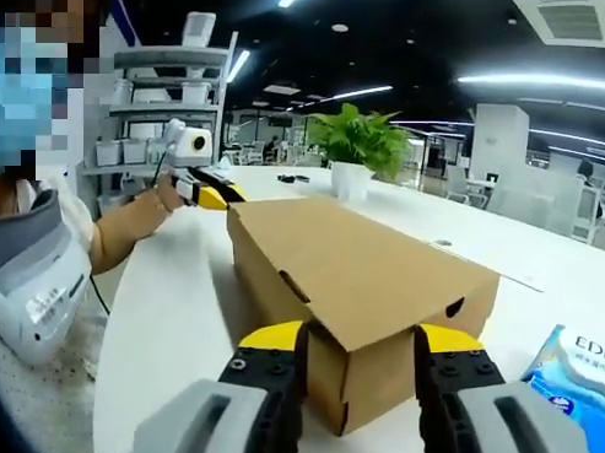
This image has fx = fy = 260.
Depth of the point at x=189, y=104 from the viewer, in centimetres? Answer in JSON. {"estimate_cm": 208.7}
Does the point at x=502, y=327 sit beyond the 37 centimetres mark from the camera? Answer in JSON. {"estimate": false}
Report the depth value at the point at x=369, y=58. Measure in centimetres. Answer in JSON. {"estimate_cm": 340.0}
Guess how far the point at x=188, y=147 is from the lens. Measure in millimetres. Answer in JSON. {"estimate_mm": 377}
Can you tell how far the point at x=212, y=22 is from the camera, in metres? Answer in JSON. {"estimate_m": 1.908}
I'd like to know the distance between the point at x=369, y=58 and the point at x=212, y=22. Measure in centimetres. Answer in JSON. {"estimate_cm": 260.0}
